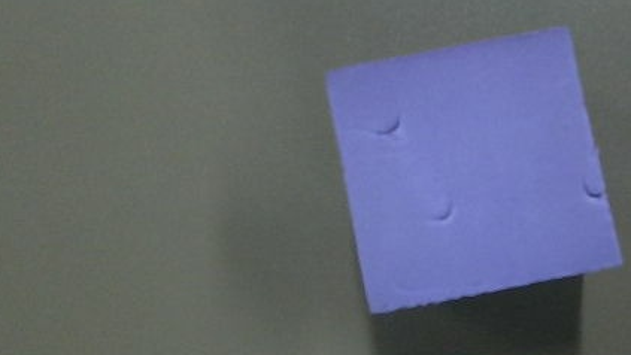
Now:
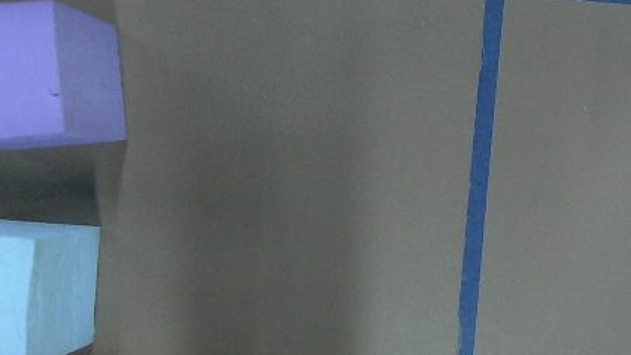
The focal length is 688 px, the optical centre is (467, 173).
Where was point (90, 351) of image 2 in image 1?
out of view
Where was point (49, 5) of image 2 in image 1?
[564, 34]
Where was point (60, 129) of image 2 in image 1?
[616, 258]
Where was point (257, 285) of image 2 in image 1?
out of view
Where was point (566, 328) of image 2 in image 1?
out of view
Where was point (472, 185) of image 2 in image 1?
out of view
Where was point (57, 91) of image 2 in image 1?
[598, 189]
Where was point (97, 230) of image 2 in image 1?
out of view
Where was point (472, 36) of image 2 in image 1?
out of view
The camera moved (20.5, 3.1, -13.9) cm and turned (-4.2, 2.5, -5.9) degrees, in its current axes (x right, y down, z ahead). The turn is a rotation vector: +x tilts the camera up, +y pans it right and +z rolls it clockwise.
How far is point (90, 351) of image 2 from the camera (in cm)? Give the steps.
Same point in image 1: out of view, so can't triangulate
Depth: about 36.6 cm
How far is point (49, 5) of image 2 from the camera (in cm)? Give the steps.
Same point in image 1: (564, 34)
Lens distortion: small
Corrected for the turn = (564, 34) rotated by (4.2, -2.5, 5.9) degrees = (552, -9)
Disparity in x = 552 - 49 = 503 px
Pixels from centre = 552 - 467 = 85 px
Depth = (focal length * move right - pixels from centre * move ahead) / disparity = (688 * 20.5 - 85 * (-13.9)) / 503 = (14104 - (-1181.5)) / 503 = 15285.5 / 503 = 30.4 cm
